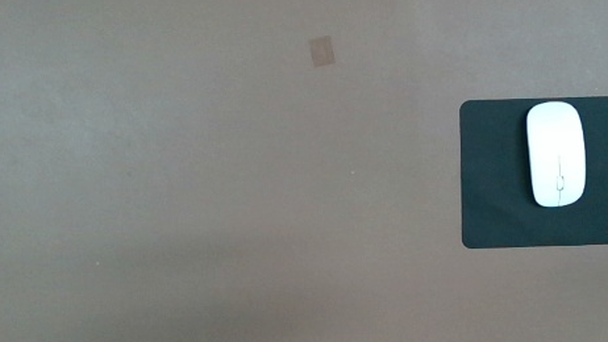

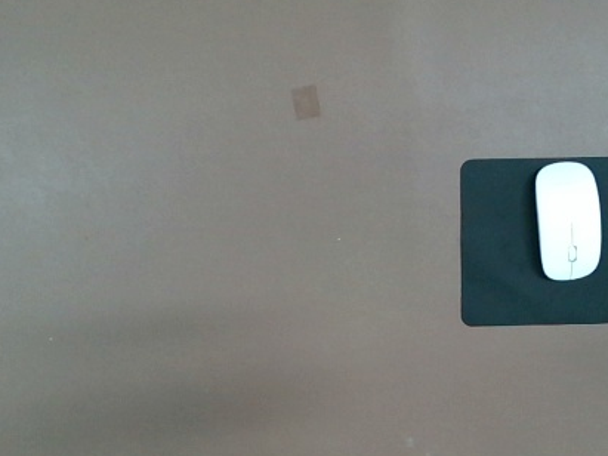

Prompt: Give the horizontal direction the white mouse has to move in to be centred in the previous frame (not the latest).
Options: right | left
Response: left

